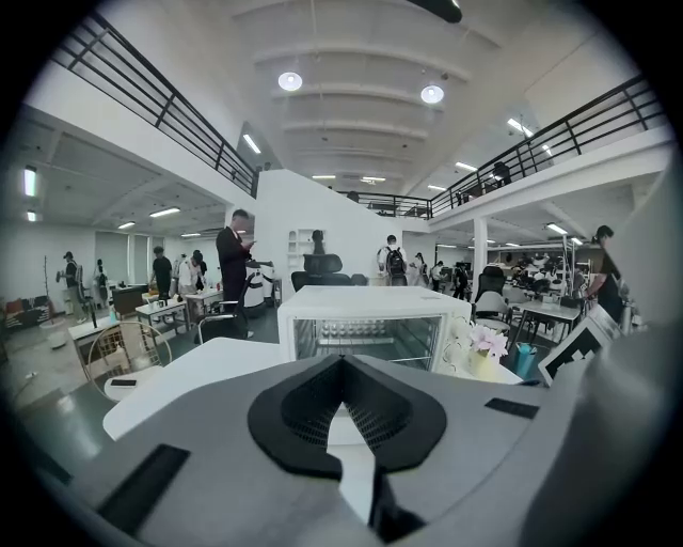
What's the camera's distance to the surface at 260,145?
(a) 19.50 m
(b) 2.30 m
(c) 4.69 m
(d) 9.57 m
(c)
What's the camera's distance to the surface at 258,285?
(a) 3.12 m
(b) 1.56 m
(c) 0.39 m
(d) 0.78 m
(a)
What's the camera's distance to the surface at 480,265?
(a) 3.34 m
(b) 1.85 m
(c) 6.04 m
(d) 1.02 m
(a)
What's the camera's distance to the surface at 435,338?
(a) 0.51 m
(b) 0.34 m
(b)
